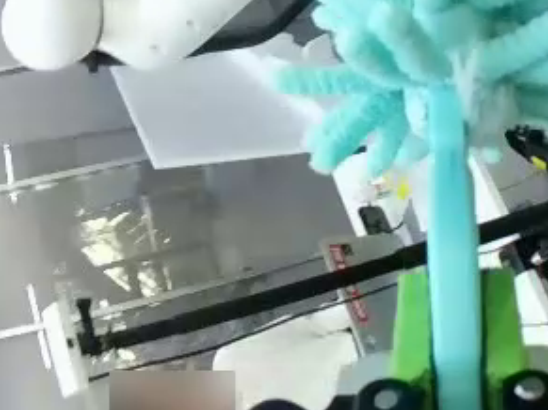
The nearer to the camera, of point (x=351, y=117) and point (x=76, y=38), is point (x=351, y=117).
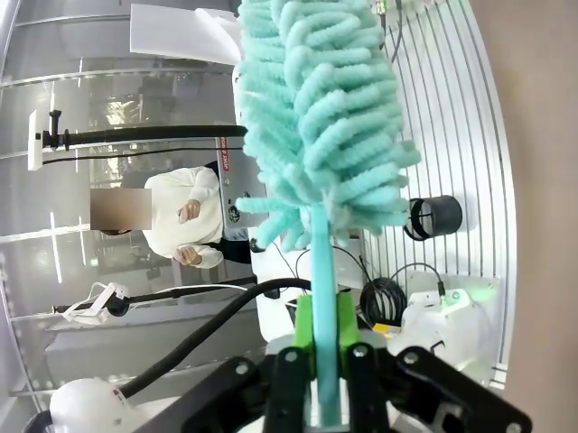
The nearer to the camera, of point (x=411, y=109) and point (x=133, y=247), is point (x=411, y=109).
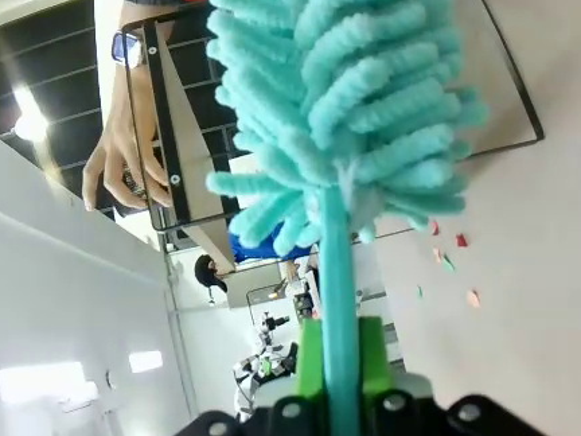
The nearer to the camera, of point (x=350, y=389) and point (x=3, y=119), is point (x=350, y=389).
